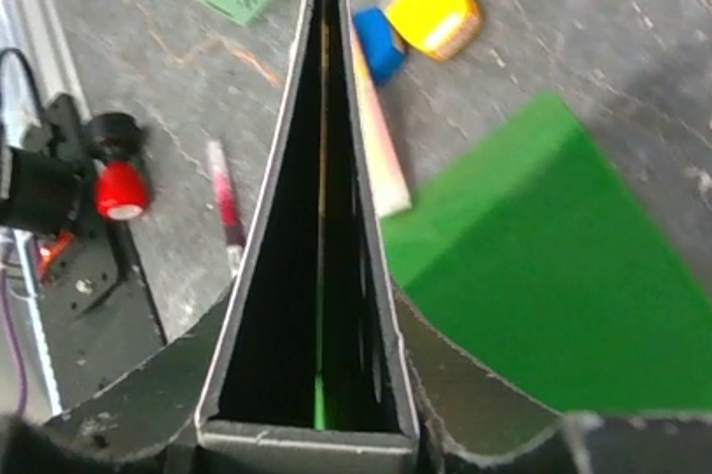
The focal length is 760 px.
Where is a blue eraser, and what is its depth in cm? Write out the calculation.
Position in the image: (383, 51)
Edges: (370, 10), (392, 74)
Size in the image = sqrt((392 - 370)**2 + (74 - 10)**2) = 68 px
True size ~ 4.0 cm
Distance = focal length * true size / size in the image = 760 * 4.0 / 68 = 44.7 cm
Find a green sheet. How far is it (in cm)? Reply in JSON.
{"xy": [539, 266], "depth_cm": 37.5}
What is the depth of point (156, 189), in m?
0.57
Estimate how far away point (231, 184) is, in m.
0.52
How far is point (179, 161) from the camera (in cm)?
55.9
